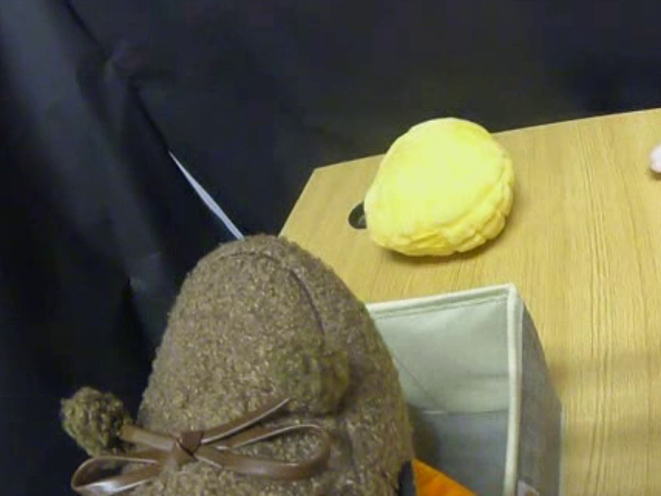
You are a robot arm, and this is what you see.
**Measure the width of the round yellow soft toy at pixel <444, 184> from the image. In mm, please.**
143 millimetres

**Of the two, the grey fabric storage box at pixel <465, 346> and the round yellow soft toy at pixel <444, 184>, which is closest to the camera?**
The grey fabric storage box

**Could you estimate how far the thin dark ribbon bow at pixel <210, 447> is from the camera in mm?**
113 millimetres

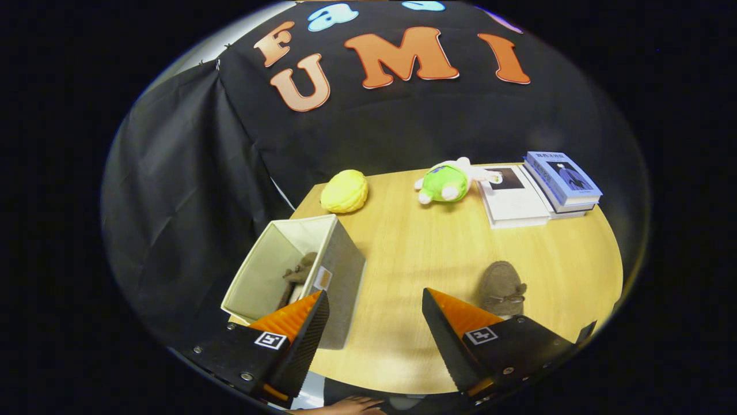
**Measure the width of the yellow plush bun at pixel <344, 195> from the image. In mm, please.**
143 millimetres

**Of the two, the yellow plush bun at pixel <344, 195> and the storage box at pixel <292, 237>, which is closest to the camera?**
The storage box

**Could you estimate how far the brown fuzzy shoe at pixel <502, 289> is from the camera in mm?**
226 millimetres

